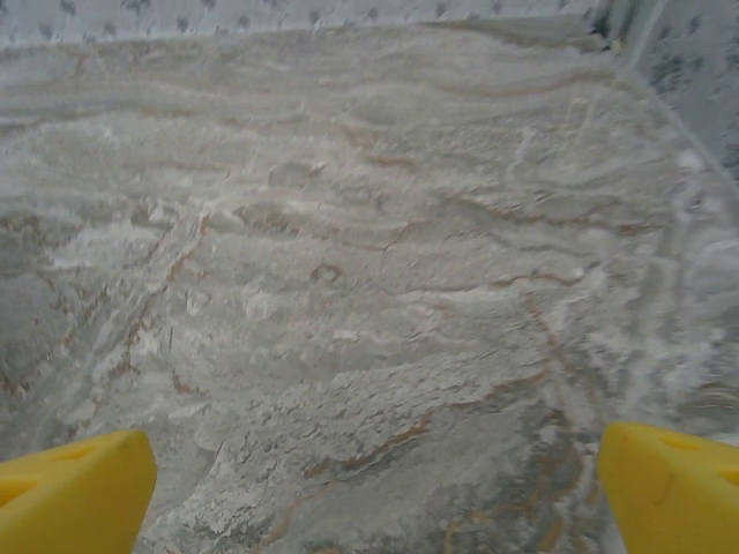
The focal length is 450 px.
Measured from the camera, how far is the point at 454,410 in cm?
17.8

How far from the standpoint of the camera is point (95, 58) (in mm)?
339

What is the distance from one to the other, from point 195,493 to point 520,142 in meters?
0.250

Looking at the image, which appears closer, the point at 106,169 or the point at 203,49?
the point at 106,169

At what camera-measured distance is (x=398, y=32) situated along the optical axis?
351mm

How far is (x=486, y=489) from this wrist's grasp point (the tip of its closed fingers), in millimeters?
88

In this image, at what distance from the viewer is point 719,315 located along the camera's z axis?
0.200 m

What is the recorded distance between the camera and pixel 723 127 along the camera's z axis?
30.3cm

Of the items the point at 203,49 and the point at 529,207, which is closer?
the point at 529,207

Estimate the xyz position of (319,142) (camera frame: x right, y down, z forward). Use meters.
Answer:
(-0.032, -0.082, 0.276)

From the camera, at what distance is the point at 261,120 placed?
28.9cm

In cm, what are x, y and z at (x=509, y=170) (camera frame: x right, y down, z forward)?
(8.0, -6.2, 26.2)

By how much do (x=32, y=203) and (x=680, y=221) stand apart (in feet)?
1.149

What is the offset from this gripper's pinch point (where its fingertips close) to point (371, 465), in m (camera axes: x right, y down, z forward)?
(-0.001, 0.034, 0.072)

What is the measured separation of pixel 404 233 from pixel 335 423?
103mm

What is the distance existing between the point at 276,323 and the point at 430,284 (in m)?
0.073

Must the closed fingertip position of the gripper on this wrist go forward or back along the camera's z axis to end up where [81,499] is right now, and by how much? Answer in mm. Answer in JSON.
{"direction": "back", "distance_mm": 20}

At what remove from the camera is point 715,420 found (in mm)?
173

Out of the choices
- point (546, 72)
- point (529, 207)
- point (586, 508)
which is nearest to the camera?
point (586, 508)

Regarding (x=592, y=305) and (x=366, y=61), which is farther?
(x=366, y=61)

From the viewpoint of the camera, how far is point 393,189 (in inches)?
9.93

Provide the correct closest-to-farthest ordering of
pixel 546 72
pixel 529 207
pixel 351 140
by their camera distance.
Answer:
pixel 529 207, pixel 351 140, pixel 546 72

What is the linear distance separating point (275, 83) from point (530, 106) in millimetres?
173

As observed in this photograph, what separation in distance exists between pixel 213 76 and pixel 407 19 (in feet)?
0.536

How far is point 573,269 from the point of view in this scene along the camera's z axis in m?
0.220

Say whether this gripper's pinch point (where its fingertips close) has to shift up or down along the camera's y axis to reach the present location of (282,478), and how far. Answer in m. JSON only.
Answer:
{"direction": "down", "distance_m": 0.038}

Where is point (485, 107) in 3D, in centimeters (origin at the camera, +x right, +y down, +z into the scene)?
(7.4, -11.0, 29.3)
